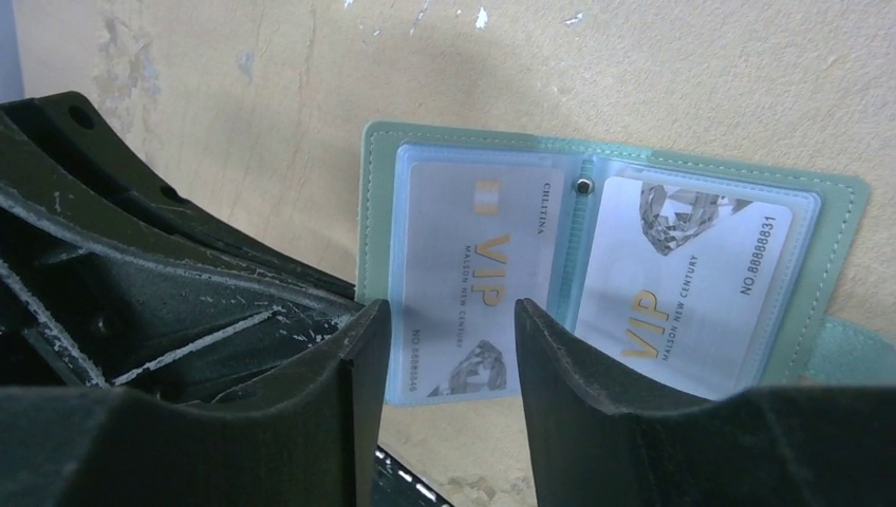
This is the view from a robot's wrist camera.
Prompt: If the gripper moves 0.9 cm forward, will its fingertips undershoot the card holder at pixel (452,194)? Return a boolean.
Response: true

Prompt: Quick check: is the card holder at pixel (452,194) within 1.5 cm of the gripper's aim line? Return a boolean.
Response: false

